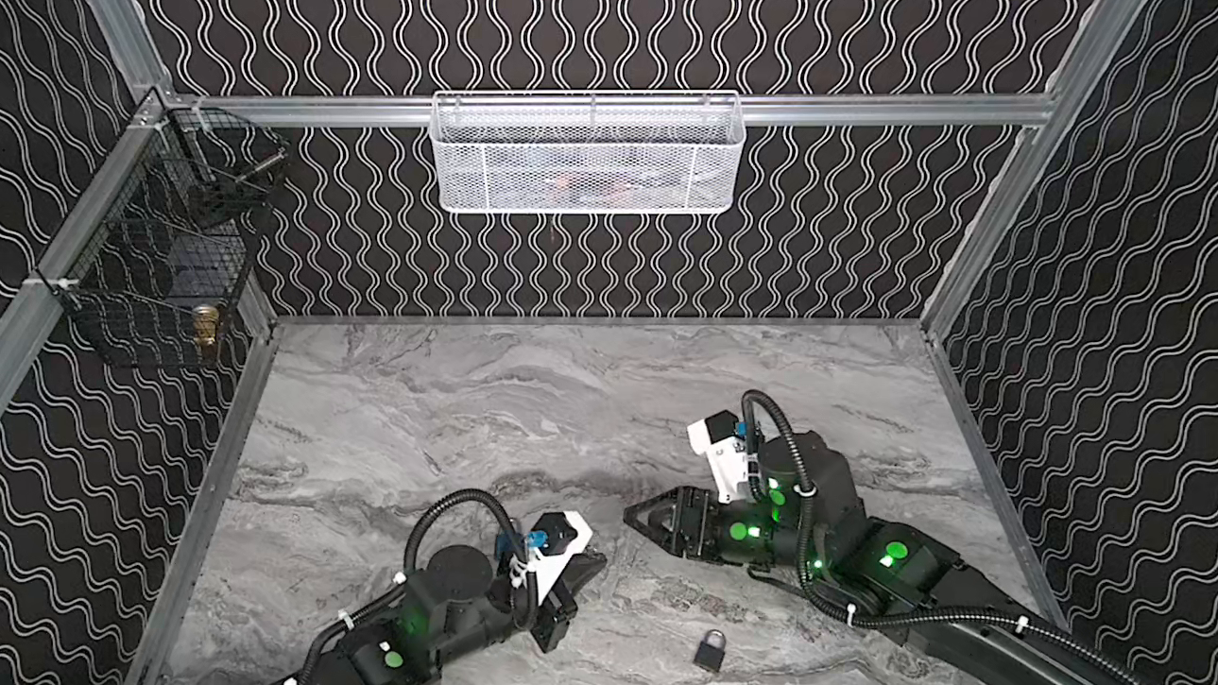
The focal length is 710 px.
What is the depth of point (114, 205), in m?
0.80
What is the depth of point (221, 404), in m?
1.14
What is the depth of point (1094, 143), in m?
0.89
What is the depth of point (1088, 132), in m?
0.91
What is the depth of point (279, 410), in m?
1.11
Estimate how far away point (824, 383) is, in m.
1.15
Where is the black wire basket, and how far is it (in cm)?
(180, 217), 101.2 cm
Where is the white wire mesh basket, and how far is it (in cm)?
(507, 149), 102.8 cm
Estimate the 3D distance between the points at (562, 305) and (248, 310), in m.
0.54
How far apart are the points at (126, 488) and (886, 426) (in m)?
1.07
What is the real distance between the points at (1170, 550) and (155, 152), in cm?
126.7
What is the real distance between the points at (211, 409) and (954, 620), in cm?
102.9
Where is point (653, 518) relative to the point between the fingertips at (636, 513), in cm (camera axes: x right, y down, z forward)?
1.9, 0.7, 1.4
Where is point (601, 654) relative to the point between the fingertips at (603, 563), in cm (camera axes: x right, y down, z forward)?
0.4, 14.0, 11.7
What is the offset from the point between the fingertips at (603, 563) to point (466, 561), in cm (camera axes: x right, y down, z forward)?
-12.7, -3.6, -14.4
